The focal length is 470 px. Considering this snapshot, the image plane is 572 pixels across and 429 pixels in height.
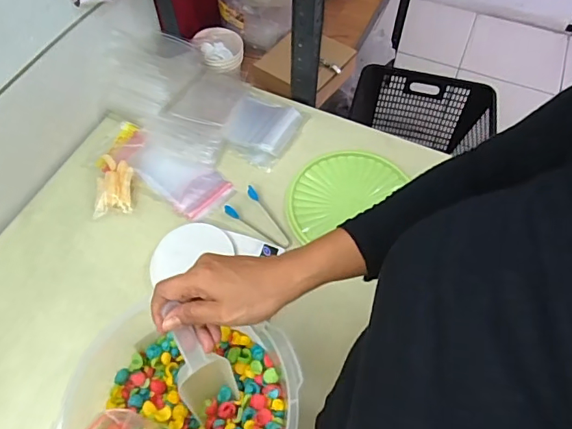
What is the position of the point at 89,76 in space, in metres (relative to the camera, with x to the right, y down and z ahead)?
(-0.318, -0.225, 0.738)

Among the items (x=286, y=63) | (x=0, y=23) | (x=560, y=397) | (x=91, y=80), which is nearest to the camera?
(x=560, y=397)

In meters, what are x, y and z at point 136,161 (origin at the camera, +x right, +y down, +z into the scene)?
(-0.254, -0.090, 0.783)

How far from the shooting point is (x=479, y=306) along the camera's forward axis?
9.98 inches

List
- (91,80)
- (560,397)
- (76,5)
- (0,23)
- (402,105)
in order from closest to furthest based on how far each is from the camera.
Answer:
(560,397) < (0,23) < (76,5) < (91,80) < (402,105)

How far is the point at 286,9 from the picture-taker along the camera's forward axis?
3.029 feet

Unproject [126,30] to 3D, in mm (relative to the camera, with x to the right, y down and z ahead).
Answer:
(-269, -312, 766)

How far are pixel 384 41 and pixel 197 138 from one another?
42.88 inches

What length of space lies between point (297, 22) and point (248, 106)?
179mm

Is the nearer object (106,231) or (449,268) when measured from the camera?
(449,268)

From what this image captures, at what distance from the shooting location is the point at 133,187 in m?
0.744

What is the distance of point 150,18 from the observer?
0.803m

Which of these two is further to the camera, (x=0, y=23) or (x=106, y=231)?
(x=106, y=231)

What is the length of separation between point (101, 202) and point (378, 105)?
1.051m

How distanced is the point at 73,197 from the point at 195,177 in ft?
0.646

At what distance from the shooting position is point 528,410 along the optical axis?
0.694ft

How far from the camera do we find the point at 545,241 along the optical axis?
0.792ft

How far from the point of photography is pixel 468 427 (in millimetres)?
229

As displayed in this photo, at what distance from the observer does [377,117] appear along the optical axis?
1.541 metres

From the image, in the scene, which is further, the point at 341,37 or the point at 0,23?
the point at 341,37

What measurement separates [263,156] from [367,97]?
824 mm

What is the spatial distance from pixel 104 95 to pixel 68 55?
3.99 inches

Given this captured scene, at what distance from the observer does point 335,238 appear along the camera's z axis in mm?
431
